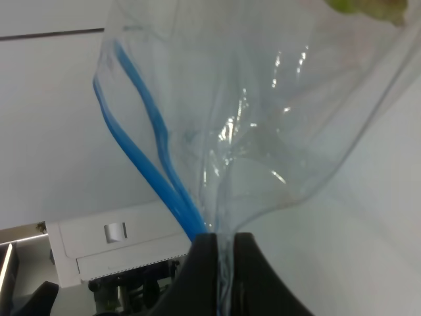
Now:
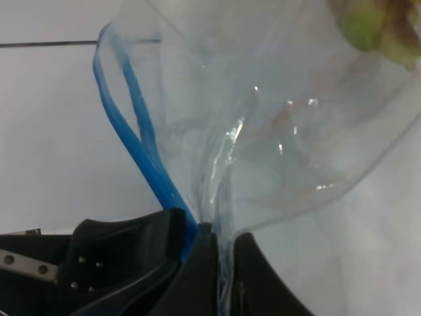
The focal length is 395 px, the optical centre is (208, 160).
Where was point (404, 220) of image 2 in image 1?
[386, 205]
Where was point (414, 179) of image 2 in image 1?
[394, 162]
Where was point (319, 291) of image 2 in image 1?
[309, 279]
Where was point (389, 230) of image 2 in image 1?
[372, 215]
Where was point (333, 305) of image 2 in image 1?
[323, 293]
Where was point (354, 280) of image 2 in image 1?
[341, 267]
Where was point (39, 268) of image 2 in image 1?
on the gripper
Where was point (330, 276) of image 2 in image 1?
[318, 263]
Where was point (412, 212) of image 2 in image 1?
[393, 196]
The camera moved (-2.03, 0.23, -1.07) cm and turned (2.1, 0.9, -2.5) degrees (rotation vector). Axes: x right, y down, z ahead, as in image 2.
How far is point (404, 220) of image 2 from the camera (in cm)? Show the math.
Match in image 1: (386, 205)
Lens distortion: small
Corrected for the turn = (386, 205) rotated by (-2.1, -0.9, 2.5) degrees = (377, 227)
Disparity in x = 377 - 404 = -27 px
Pixels from centre = 377 - 208 = 169 px
Depth = (focal length * move right - pixels from centre * move ahead) / disparity = (395 * (-2.03) - 169 * (-1.07)) / (-27) = (-801.85 - (-180.83)) / (-27) = -621.02 / (-27) = 23.0 cm
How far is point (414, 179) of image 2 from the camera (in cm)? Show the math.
Match in image 1: (394, 162)
Lens distortion: small
Corrected for the turn = (394, 162) rotated by (-2.1, -0.9, 2.5) degrees = (386, 184)
Disparity in x = 386 - 414 = -28 px
Pixels from centre = 386 - 208 = 178 px
Depth = (focal length * move right - pixels from centre * move ahead) / disparity = (395 * (-2.03) - 178 * (-1.07)) / (-28) = (-801.85 - (-190.46)) / (-28) = -611.39 / (-28) = 21.8 cm
